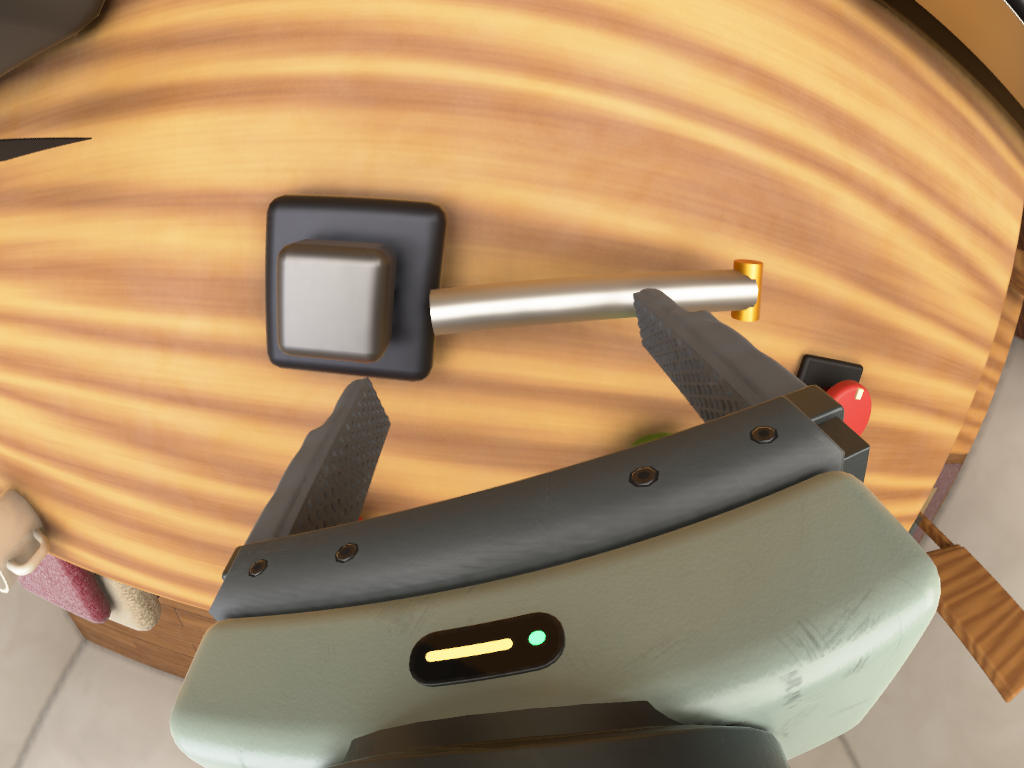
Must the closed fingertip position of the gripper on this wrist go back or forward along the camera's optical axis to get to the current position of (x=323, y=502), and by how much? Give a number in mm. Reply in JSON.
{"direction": "back", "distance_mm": 63}

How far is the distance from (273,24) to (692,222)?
0.277 meters

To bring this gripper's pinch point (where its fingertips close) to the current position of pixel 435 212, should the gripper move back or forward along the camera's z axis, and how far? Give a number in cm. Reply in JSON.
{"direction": "forward", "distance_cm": 3.3}

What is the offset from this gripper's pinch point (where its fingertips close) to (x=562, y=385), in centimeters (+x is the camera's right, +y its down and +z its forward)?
(3.4, 1.0, 10.4)

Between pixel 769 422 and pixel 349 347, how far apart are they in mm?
184

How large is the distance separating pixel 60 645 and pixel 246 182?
283.6 centimetres

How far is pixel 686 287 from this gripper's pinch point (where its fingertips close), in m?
0.095

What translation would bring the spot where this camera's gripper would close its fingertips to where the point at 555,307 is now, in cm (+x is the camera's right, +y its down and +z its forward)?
(2.2, -2.5, 1.9)

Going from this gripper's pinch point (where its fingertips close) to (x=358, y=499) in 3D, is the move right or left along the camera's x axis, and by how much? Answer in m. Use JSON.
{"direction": "left", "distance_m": 0.048}

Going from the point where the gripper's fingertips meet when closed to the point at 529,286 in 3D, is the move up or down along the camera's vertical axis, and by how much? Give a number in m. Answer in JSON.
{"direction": "up", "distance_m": 0.034}

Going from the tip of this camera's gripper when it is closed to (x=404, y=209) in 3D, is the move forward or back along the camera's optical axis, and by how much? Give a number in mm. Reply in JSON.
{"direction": "forward", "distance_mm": 30}

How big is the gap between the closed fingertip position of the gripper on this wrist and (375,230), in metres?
0.100

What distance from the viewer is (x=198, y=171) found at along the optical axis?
216 millimetres

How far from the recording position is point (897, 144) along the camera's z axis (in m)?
0.230

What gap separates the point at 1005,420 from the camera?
1.174m

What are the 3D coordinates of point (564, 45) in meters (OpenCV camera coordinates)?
(0.029, -0.186, 0.208)

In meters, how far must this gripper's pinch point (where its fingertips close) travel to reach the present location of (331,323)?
0.085

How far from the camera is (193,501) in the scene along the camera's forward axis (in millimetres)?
308

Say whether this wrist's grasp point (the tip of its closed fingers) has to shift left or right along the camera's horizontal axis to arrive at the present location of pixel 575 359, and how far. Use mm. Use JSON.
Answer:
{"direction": "right", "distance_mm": 42}

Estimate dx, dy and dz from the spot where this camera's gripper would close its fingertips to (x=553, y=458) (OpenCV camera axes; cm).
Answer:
(3.1, 6.0, 12.5)
